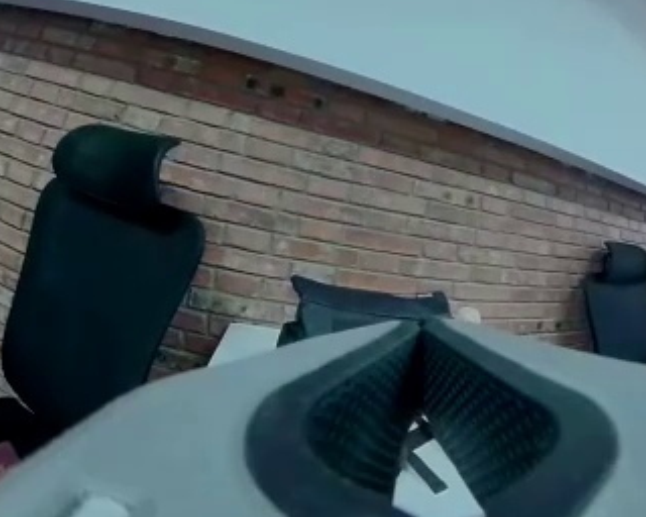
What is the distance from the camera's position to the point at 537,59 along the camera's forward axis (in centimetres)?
68.6

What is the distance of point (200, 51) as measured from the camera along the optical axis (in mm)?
740

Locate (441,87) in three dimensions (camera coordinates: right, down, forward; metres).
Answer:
(0.296, -0.449, 0.676)

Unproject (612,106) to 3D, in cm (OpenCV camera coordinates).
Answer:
(112.9, -56.3, 73.8)

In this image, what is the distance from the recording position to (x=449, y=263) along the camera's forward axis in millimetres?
887

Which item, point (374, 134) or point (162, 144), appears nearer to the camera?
point (162, 144)

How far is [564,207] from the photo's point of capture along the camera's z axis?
91.4cm

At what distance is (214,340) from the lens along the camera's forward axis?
2.787 feet

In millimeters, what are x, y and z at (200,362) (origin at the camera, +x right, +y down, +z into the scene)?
(-330, 281, 855)

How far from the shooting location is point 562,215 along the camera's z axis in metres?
0.916

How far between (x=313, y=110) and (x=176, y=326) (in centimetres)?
68.0

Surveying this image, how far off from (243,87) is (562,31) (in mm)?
1161

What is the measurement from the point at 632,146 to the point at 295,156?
1348 millimetres

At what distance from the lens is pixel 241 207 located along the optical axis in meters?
0.811

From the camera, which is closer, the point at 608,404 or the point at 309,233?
the point at 608,404

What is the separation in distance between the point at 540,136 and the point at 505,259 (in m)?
0.434

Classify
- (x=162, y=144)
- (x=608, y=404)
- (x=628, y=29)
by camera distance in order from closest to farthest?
(x=608, y=404)
(x=162, y=144)
(x=628, y=29)

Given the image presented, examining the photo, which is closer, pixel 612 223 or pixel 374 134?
pixel 374 134

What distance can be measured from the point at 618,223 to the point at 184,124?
172.6 centimetres

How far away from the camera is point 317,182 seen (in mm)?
821

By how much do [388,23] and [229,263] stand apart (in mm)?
761

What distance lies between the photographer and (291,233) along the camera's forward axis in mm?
832

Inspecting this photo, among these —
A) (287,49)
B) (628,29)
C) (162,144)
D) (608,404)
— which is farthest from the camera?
(628,29)
